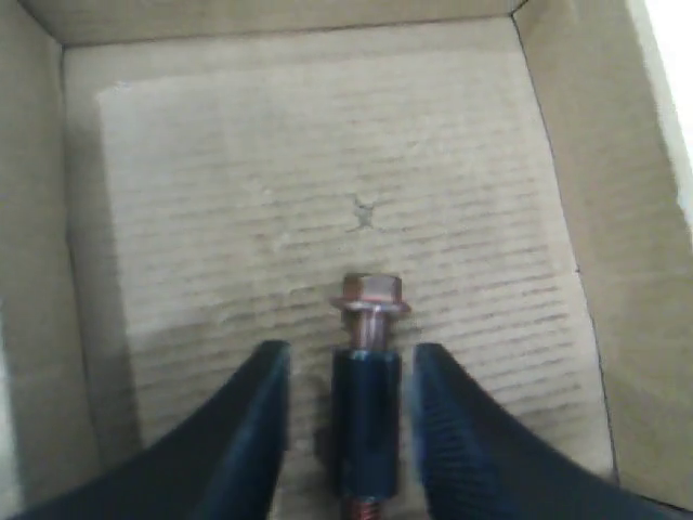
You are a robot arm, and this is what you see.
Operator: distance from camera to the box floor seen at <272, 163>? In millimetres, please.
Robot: roughly 151 mm
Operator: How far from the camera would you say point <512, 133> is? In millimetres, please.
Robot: roughly 169 mm
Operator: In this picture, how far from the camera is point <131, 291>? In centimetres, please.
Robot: roughly 13.8 cm
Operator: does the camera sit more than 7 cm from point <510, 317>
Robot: yep
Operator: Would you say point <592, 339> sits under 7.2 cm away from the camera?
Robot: nope
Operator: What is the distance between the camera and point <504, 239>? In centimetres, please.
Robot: roughly 16.3 cm
